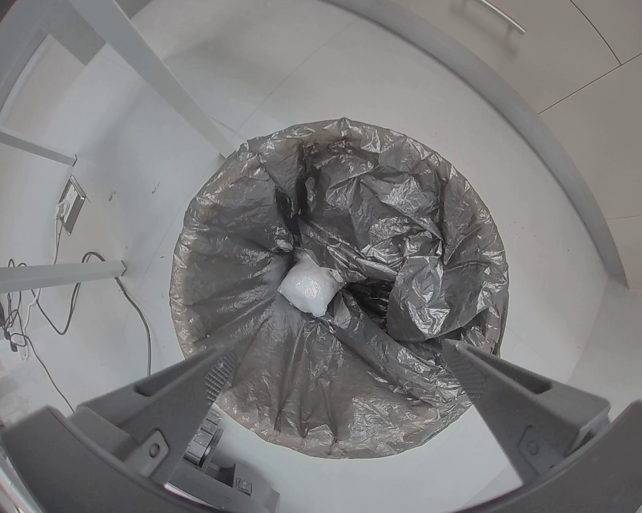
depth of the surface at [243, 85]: 14.0 inches.
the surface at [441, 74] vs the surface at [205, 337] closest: The surface at [205, 337].
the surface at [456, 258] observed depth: 5.7 inches.
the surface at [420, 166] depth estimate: 4.9 inches.
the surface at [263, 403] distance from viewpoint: 5.4 inches.
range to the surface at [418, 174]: 5.1 inches.
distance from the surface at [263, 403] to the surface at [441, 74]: 26.5 inches.
